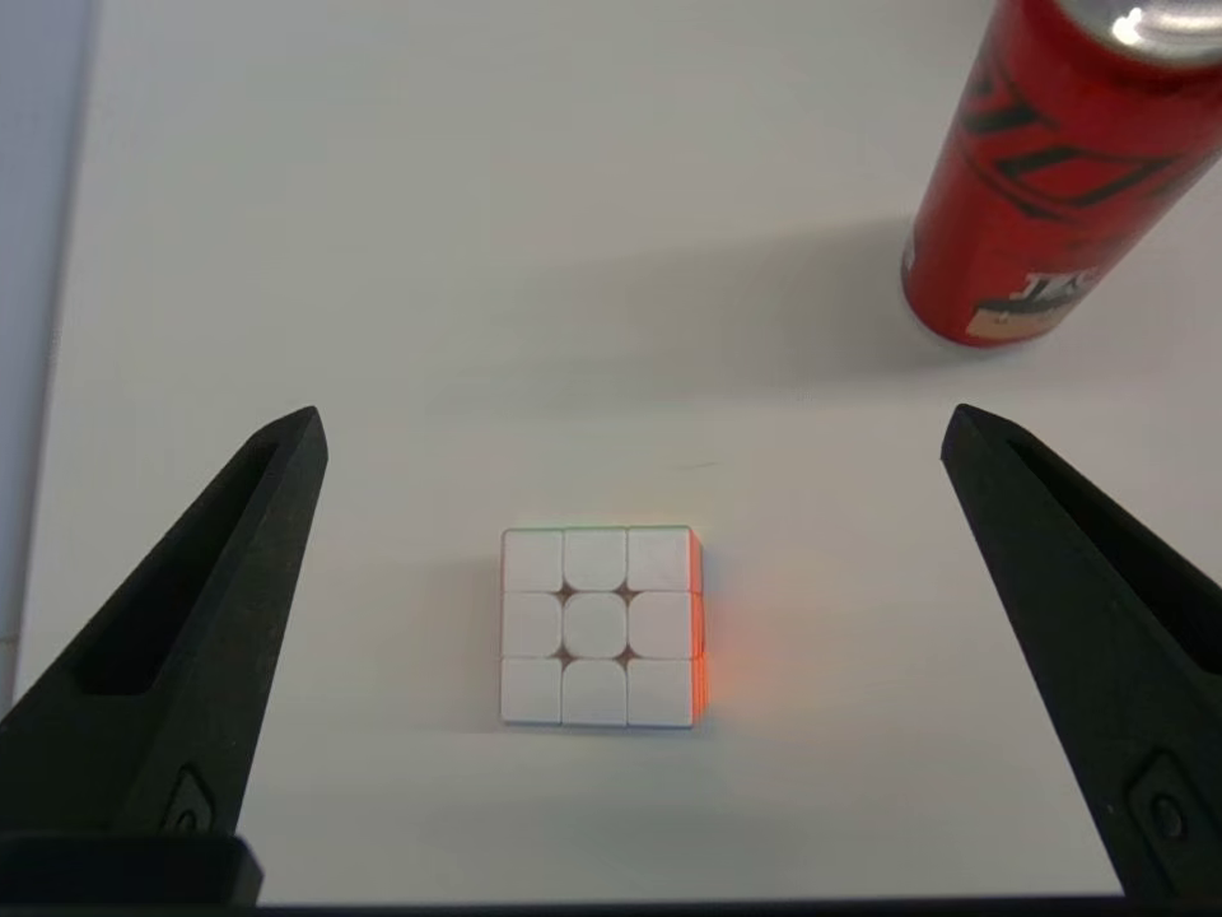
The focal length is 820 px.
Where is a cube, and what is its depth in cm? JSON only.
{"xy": [591, 679], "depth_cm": 23.0}
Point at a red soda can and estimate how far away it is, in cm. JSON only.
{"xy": [1116, 91], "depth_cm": 15.2}
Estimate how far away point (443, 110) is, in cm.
34.0
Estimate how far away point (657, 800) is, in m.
0.27
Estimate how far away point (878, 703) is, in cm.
26.5
